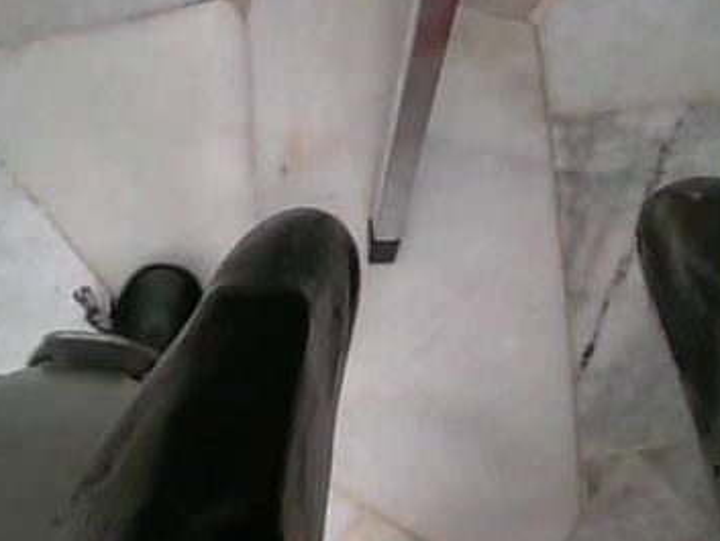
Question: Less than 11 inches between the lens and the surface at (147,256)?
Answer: No

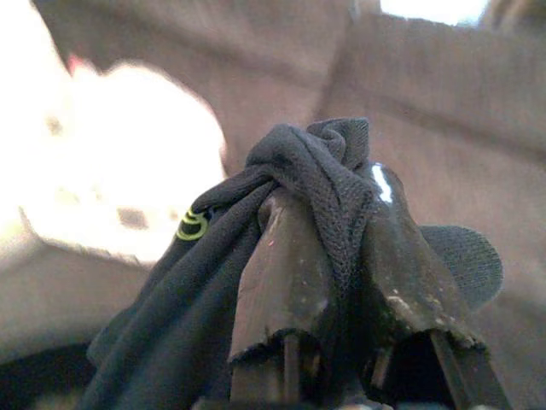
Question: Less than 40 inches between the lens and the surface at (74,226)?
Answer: Yes

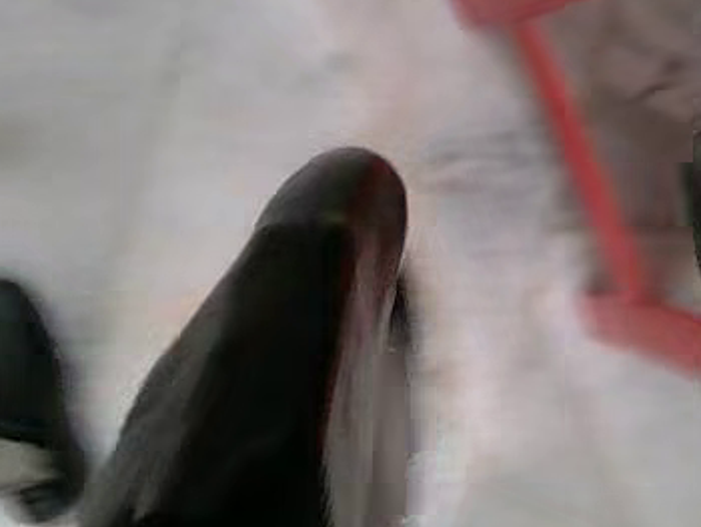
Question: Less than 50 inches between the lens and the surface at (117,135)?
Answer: Yes

